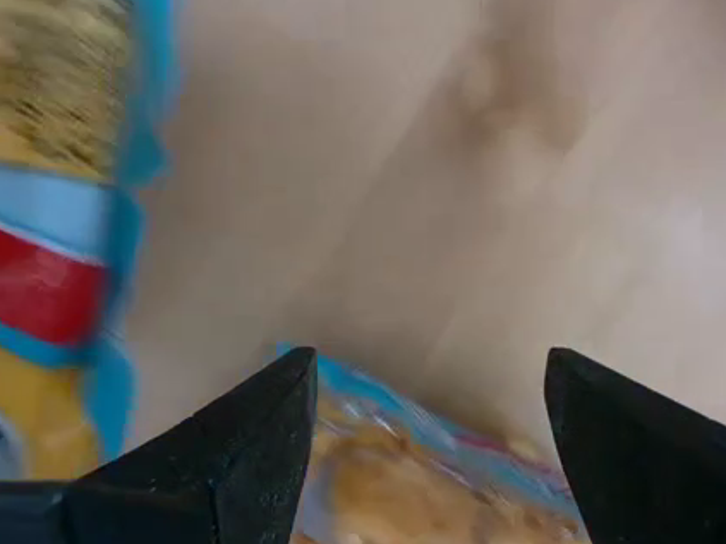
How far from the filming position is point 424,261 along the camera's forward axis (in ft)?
0.571

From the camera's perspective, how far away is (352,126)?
154 mm

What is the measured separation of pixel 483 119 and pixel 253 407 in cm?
11.8

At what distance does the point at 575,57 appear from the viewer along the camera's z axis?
0.536 ft

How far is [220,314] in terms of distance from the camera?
0.537 feet

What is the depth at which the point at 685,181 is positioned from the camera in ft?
0.617

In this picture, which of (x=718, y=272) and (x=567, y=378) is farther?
(x=718, y=272)

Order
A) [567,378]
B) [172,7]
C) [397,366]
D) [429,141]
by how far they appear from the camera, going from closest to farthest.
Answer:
[567,378] < [172,7] < [429,141] < [397,366]

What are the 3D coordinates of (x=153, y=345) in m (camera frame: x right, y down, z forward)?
(-0.061, 0.021, 0.162)

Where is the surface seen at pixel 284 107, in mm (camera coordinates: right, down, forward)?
(-21, -44, 149)

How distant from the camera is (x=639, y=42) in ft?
0.546

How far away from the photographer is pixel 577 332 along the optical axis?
0.653 feet

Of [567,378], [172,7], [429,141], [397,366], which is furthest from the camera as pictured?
[397,366]

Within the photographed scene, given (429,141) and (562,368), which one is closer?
(562,368)

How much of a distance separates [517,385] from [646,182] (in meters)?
0.083

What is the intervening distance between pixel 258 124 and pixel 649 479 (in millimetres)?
121

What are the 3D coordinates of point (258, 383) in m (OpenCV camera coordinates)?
(-0.016, 0.018, 0.088)

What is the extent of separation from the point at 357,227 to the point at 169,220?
2.07 inches

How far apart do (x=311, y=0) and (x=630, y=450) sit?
0.125 m

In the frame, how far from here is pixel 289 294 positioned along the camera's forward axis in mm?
167

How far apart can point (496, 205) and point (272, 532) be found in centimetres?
12.4

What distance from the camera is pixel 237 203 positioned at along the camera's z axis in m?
0.154

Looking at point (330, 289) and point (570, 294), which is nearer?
point (330, 289)
